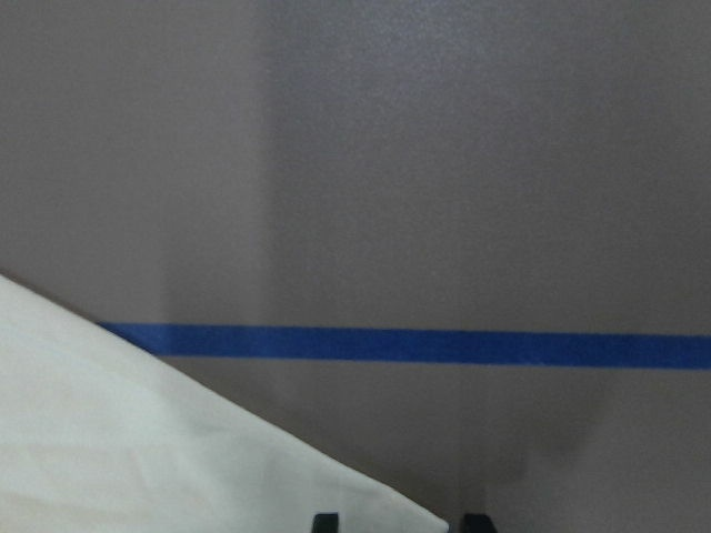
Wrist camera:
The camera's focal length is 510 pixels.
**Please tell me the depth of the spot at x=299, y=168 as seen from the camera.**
About 0.155 metres.

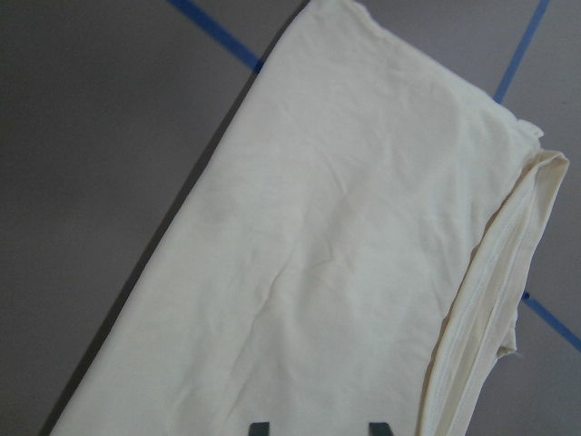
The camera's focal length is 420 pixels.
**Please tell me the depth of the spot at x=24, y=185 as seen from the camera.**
About 0.220 metres.

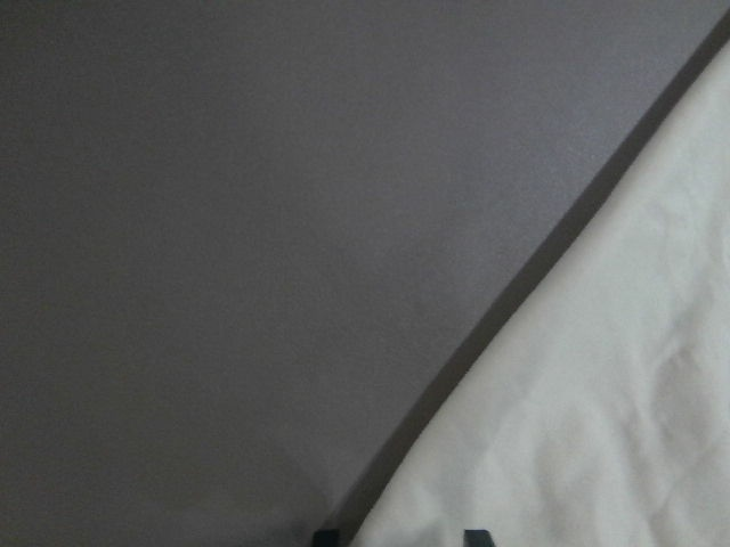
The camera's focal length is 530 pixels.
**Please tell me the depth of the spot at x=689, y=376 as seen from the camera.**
About 0.188 metres.

